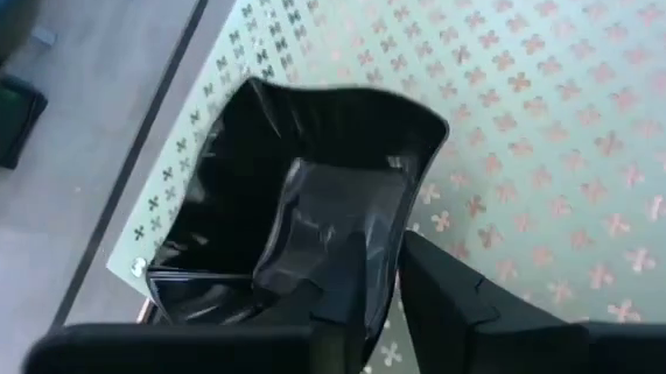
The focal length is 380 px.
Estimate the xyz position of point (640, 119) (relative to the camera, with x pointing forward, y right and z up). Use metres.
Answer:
(0.113, 0.096, 0.021)

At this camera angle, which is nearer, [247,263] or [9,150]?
[247,263]

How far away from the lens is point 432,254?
0.087m

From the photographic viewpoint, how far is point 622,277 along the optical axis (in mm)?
104

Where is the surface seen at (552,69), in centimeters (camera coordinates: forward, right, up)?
(12.9, 7.7, 4.2)

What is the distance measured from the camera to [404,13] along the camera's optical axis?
16.2cm

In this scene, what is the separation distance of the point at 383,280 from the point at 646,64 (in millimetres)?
110

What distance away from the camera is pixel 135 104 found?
1.929 meters

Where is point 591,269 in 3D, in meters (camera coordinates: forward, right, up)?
(0.107, 0.076, -0.024)

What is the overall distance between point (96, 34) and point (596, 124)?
2.805 metres

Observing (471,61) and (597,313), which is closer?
(597,313)

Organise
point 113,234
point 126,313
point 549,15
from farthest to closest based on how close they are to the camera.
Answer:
point 113,234 > point 126,313 > point 549,15

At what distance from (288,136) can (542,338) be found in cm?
10.7

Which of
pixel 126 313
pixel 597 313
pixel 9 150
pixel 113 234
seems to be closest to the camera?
pixel 597 313

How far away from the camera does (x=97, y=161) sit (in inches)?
75.74

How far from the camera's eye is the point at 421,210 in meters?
0.134

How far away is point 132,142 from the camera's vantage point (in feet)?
6.065

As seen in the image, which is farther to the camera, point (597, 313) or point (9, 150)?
point (9, 150)

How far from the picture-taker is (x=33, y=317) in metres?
1.779

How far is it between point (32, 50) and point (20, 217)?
1244 millimetres

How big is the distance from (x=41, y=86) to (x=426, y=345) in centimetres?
301.0

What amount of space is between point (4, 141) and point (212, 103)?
8.817 feet

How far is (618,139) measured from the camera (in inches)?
4.48
